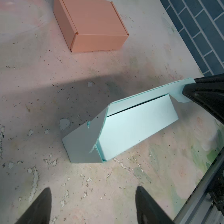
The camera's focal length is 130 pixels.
L/R of the paper box @ <130, 126> w.r.t. gripper ... right
gripper-frame up/down to the paper box @ <130, 126> (cm; positive means up) ... 1.1
gripper advance to level with the paper box @ <130, 126> (cm) ... 6.8
